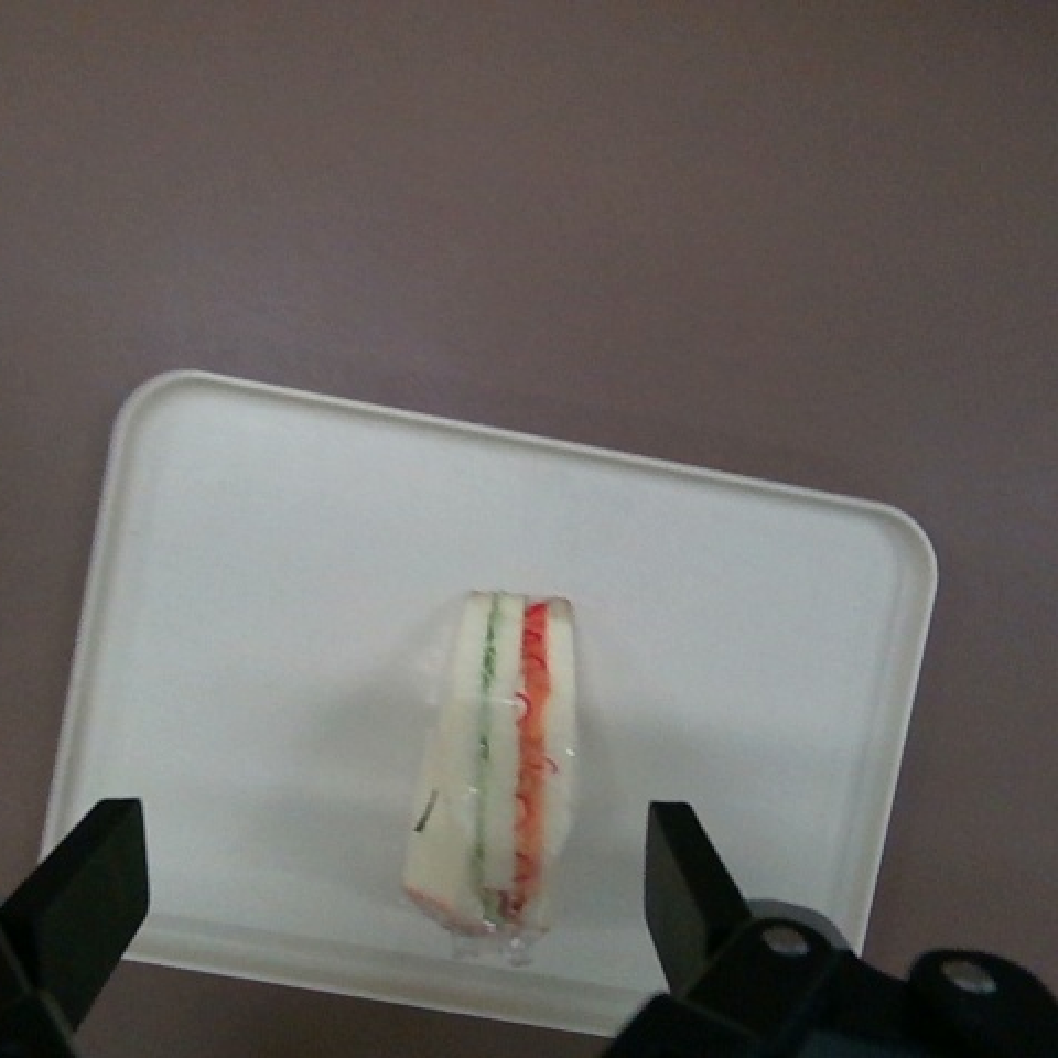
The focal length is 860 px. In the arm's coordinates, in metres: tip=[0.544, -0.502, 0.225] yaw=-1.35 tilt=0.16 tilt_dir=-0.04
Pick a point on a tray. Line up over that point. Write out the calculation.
Tray: pixel (292, 545)
Spot straight below the gripper: (417, 651)
Offset right in the image ≈ -0.056 m
Offset up in the image ≈ 0.049 m
Image right, in the arm's axes = (cos(yaw), sin(yaw)) = (cos(-1.35), sin(-1.35)) = (0.219, -0.976)
Image up, in the arm's axes = (-sin(yaw), cos(yaw)) = (0.976, 0.219)
Move = offset right × image right + offset up × image up = -0.056 × (0.219, -0.976) + 0.049 × (0.976, 0.219) = (0.036, 0.065) m
New position = tip + move = (0.544, -0.502) + (0.036, 0.065) = (0.580, -0.437) m
Distance to move = √(0.036² + 0.065²) = 0.074 m
Lined up before the move (within 0.02 m)? 0.074 ≥ 0.02, so no
